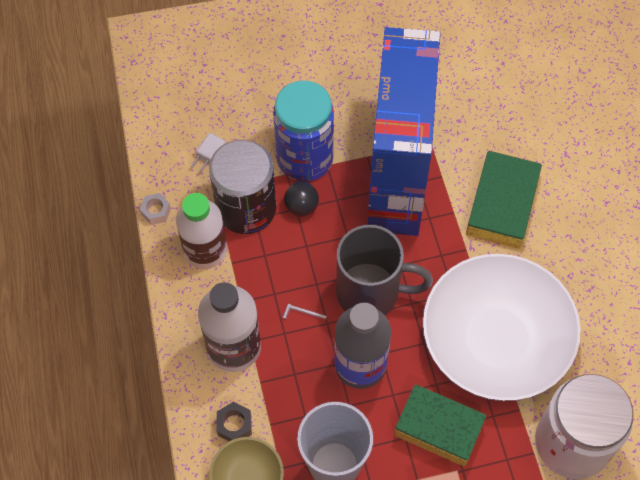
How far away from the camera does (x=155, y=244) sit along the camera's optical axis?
1.456 m

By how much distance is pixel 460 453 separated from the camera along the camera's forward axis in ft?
4.298

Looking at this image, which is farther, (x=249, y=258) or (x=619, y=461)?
(x=249, y=258)

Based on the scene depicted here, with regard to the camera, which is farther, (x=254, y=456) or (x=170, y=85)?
(x=170, y=85)

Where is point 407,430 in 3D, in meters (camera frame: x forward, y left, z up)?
(1.321, -0.096, -0.210)

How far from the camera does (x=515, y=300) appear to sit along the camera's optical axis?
4.638 feet

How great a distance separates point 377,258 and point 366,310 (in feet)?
0.565

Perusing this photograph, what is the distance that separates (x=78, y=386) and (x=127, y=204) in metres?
0.350

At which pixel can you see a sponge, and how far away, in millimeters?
[504,199], 1442 millimeters

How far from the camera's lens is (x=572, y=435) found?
1.227 m

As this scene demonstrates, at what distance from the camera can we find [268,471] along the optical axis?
4.360 ft

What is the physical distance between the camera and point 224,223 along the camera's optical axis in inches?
57.07

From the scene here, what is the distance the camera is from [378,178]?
1335mm

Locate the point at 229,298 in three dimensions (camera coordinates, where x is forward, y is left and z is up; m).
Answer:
(1.257, 0.095, -0.061)

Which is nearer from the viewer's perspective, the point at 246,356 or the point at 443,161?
the point at 246,356

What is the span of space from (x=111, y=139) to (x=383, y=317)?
107.7 centimetres

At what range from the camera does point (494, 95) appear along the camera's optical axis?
154.4cm

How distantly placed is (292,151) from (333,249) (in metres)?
0.130
